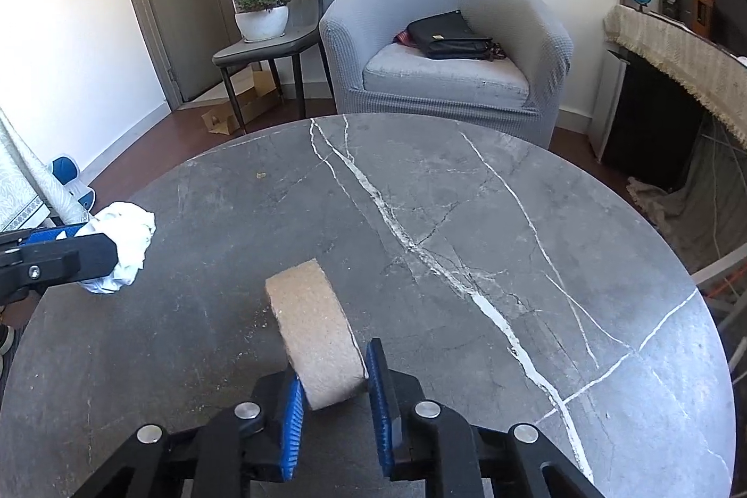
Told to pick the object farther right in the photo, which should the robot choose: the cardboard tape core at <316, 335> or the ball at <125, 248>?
the cardboard tape core
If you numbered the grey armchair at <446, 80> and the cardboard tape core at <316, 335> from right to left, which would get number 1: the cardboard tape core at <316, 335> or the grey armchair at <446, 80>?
the grey armchair
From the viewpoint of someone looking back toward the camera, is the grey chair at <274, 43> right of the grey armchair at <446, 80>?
yes
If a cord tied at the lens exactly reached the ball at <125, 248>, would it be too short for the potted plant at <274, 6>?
yes
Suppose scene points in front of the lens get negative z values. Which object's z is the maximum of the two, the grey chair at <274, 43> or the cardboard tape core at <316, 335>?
the cardboard tape core
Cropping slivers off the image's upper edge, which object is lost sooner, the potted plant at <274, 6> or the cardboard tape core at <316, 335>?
the potted plant
